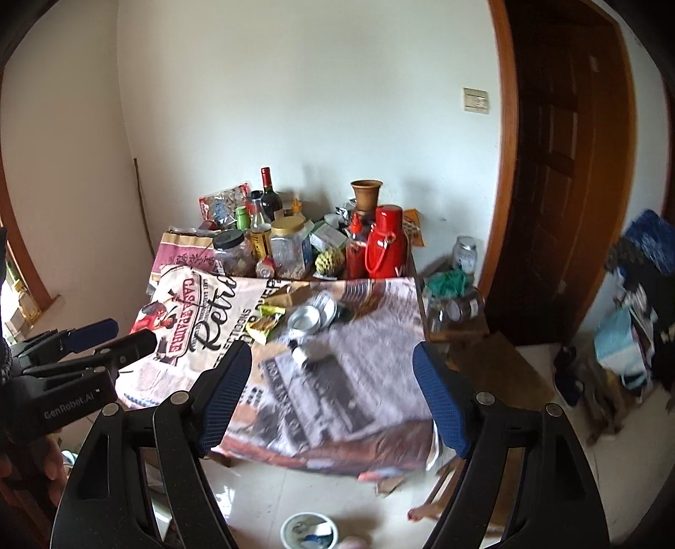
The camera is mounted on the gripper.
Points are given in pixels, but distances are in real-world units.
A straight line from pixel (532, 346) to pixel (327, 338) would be 140.5 cm long.
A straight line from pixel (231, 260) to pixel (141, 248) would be 71.4 cm long.
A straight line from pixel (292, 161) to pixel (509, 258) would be 174.9 cm long.
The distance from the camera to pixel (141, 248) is 99.1 cm.
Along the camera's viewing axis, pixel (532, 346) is 116.6 cm out.
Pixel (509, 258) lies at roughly 165.5 cm from the camera.
